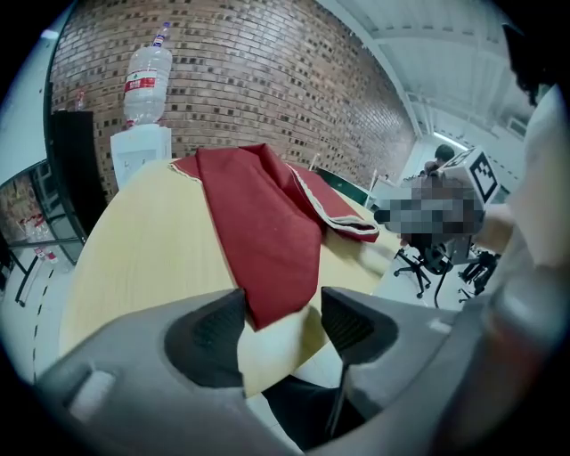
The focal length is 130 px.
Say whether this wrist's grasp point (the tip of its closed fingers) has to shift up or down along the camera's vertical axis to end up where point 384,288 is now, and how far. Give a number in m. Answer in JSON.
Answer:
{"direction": "down", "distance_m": 0.583}

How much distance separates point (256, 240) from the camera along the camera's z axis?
6.15 inches

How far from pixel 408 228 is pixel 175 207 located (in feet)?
1.096

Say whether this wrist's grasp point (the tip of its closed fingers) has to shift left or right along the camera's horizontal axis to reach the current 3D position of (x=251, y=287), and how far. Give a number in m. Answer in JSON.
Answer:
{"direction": "left", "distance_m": 0.039}

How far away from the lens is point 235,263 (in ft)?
0.428

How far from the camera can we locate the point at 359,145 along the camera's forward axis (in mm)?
1747

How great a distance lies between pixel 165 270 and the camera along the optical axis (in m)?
0.102

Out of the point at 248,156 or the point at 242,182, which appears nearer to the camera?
the point at 242,182

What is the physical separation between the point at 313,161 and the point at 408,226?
156.5cm

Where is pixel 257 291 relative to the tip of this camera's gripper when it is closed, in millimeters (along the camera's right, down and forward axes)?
(-32, 6, 2)

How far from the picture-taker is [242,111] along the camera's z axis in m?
0.869

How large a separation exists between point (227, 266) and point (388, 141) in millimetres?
3379

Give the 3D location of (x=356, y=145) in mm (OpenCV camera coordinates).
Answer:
(1078, -1197, 1722)

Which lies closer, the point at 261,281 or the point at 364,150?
the point at 261,281

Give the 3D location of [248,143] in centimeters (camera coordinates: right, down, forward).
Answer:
(-32.6, -71.6, 106.3)

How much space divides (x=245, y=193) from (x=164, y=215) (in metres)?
0.132

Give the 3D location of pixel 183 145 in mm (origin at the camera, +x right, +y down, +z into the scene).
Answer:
(-780, -613, 807)

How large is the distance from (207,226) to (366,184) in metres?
3.136

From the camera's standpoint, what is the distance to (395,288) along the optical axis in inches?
44.07

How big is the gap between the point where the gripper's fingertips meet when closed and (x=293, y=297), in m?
0.014

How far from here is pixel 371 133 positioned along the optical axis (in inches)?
67.17

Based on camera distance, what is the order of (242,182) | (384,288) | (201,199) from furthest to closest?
(384,288) > (242,182) > (201,199)

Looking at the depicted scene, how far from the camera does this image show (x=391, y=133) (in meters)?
1.958

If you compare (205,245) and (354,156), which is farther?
(354,156)

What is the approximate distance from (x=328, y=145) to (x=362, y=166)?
1.033 metres

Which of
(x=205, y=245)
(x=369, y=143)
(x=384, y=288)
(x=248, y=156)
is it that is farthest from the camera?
(x=369, y=143)

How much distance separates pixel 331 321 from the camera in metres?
0.077
